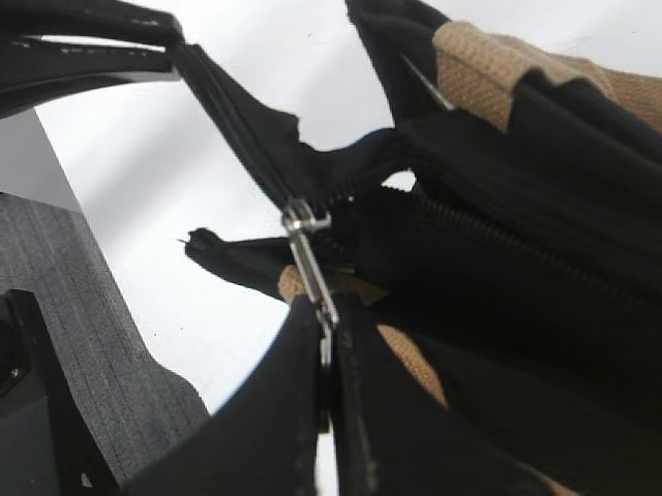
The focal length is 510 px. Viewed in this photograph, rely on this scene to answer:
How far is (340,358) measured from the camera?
3.60 inches

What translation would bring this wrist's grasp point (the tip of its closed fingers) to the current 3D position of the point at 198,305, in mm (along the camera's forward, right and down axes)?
(274, -104, 34)

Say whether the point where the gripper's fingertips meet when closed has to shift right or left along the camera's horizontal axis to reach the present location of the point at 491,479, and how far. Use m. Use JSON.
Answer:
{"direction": "right", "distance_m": 0.019}

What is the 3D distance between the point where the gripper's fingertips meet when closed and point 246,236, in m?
0.27

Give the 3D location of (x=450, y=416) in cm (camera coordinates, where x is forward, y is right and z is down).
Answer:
(7.2, 1.7, 2.7)

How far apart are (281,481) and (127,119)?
0.47 m

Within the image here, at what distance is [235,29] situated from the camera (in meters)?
0.43

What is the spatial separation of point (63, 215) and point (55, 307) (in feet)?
0.87

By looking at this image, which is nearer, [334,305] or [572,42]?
[334,305]

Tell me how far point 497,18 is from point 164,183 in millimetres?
287

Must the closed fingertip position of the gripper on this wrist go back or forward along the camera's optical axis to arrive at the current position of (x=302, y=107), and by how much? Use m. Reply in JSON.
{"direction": "forward", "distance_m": 0.261}

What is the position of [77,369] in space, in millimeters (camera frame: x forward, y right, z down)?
(1355, -678, 372)

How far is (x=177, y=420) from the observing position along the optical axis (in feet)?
3.88

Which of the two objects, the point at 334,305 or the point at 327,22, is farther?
the point at 327,22

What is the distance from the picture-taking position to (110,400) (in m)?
1.28

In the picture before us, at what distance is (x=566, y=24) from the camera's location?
0.30 metres

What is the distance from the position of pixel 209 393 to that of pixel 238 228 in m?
0.12

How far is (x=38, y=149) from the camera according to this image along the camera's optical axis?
0.77 m

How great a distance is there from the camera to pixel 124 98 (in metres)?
0.48

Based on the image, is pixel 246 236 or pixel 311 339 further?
pixel 246 236

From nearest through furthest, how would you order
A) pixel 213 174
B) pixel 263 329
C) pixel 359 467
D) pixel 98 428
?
pixel 359 467, pixel 263 329, pixel 213 174, pixel 98 428

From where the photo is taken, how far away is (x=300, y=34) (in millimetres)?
395

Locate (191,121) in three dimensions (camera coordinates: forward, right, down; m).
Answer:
(0.433, -0.120, -0.092)

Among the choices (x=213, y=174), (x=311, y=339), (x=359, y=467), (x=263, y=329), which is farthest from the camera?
(x=213, y=174)

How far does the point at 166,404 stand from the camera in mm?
1205

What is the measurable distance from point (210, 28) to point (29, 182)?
55.6cm

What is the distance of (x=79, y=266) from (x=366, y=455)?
153.3 cm
